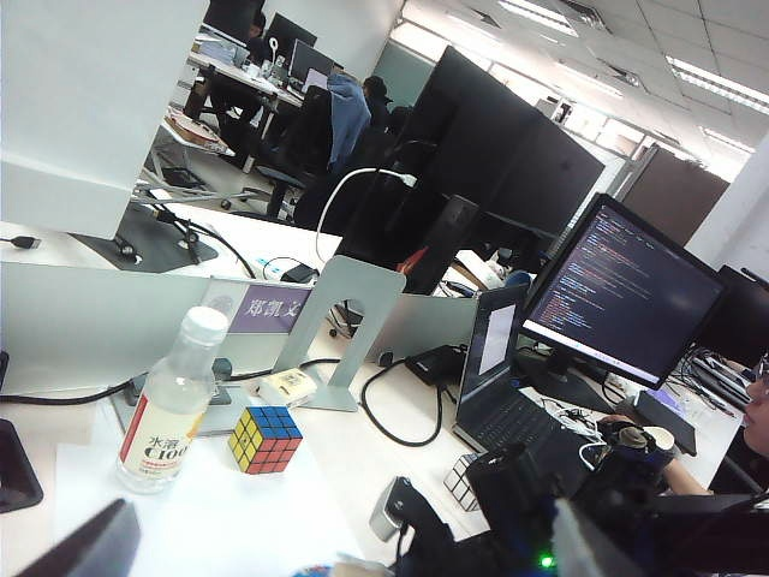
<question>Teleop here, how wide is the bottle at 168,408 so I can set the jaws? (Unit: metres)</question>
<answer>0.062 meters.</answer>
<question>Give an estimate of the overall length of the bottle at 168,408. (Unit: metres)</question>
<answer>0.207 meters.</answer>
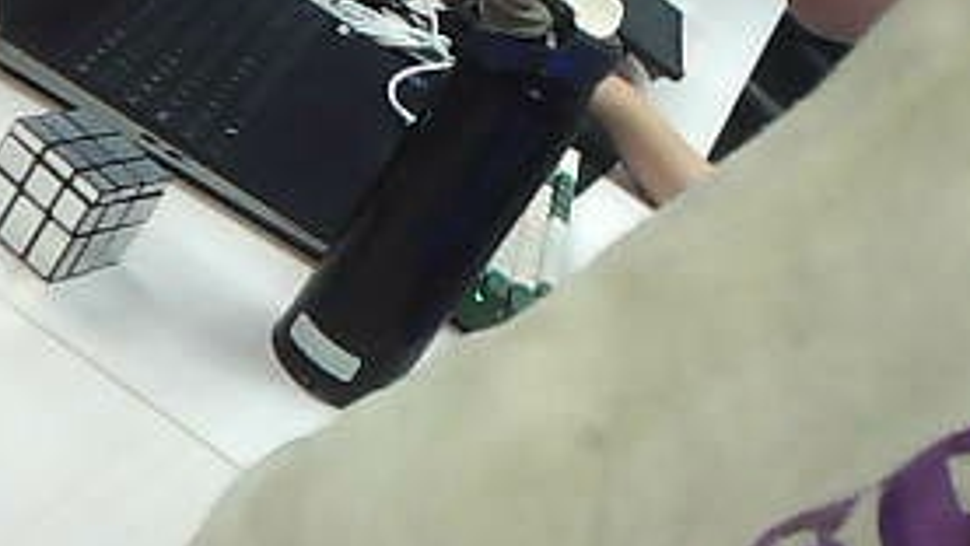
<question>Teleop here, how wide is the silver cube at 68,194 so I can set the jaws? (Unit: metres)</question>
<answer>0.077 meters.</answer>
